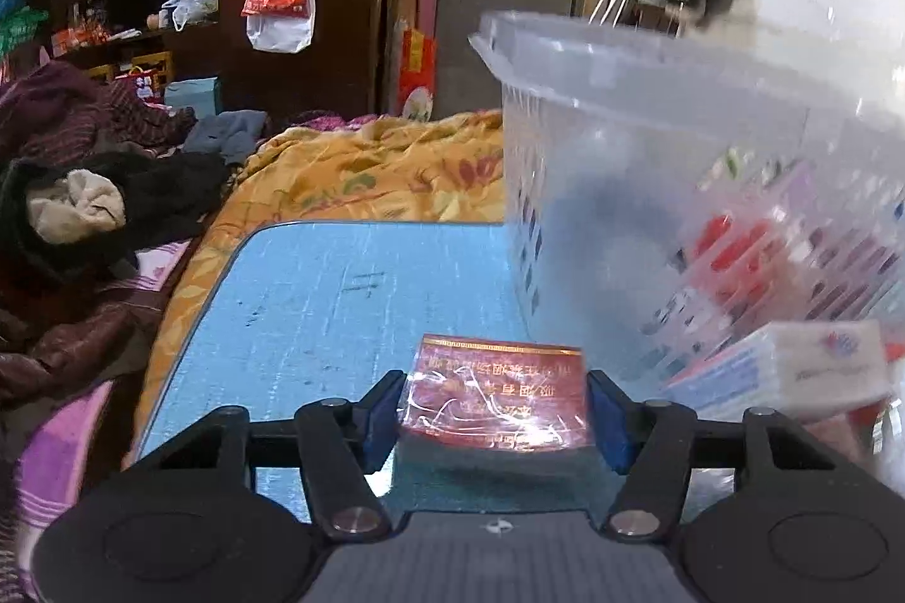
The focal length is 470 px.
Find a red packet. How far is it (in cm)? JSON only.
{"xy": [479, 394], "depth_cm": 12.9}
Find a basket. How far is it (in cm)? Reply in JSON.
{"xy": [692, 194], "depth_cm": 12.4}
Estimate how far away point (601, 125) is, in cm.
11.8
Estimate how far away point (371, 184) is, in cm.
86.4
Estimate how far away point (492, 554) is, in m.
0.05
